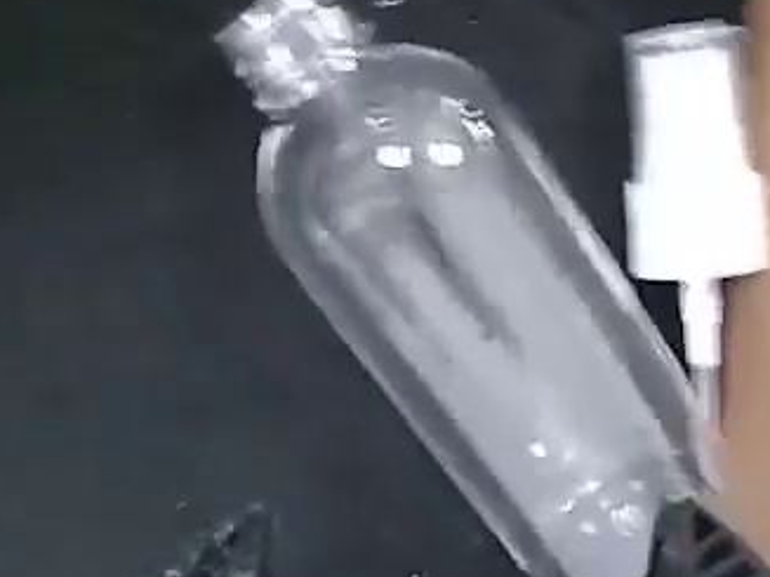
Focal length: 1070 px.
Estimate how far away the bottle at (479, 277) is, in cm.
19.5
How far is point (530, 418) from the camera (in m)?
0.197
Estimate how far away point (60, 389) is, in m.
0.182
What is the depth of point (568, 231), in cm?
19.2
